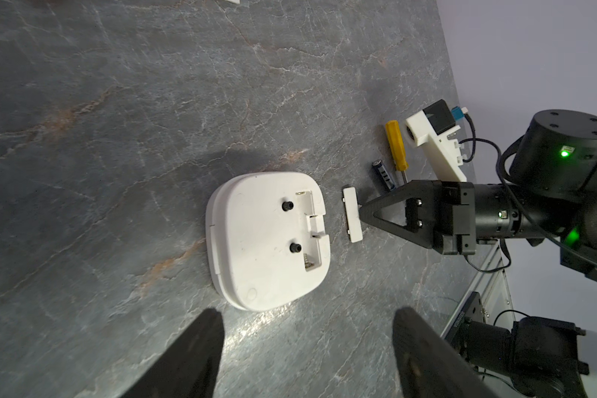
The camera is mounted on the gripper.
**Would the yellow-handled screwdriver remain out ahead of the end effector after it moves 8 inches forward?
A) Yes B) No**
A

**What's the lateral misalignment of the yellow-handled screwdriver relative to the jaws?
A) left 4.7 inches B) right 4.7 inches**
B

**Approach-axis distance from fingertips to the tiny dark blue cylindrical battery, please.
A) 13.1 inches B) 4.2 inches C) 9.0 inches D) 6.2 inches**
C

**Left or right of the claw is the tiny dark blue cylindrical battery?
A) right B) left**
A

